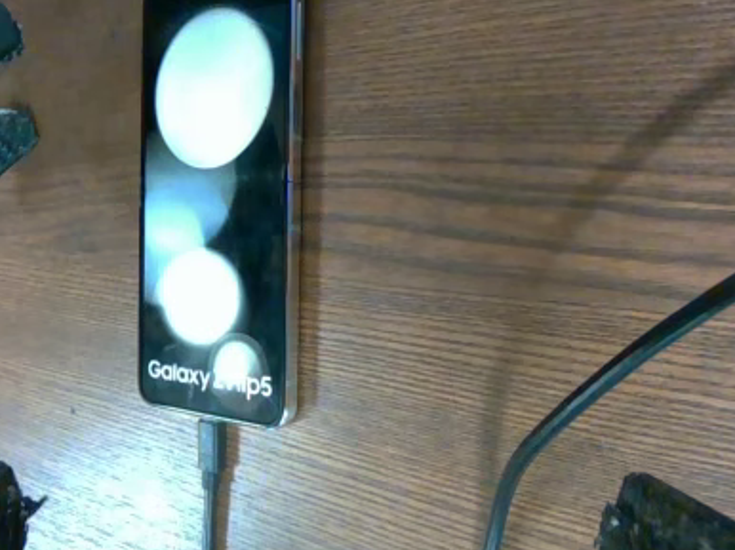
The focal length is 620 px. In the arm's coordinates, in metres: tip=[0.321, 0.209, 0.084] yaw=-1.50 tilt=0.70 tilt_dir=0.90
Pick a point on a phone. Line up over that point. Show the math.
Phone: at (223, 4)
Going straight down, the gripper lands at: (495, 402)
Gap right in the picture: about -0.093 m
Gap up in the picture: about 0.130 m
Picture right, in the arm's axes = (cos(yaw), sin(yaw)) = (cos(-1.50), sin(-1.50)) = (0.071, -0.997)
Picture up, in the arm's axes = (-sin(yaw), cos(yaw)) = (0.997, 0.071)
Move = gap right * picture right + gap up * picture up = -0.093 * (0.071, -0.997) + 0.130 * (0.997, 0.071) = (0.123, 0.102) m
Goal = tip + move = (0.321, 0.209) + (0.123, 0.102) = (0.444, 0.311) m
Length of the move = sqrt(0.123^2 + 0.102^2) = 0.160 m
Lined up before moving (within 0.02 m)? 0.160 >= 0.02, so no
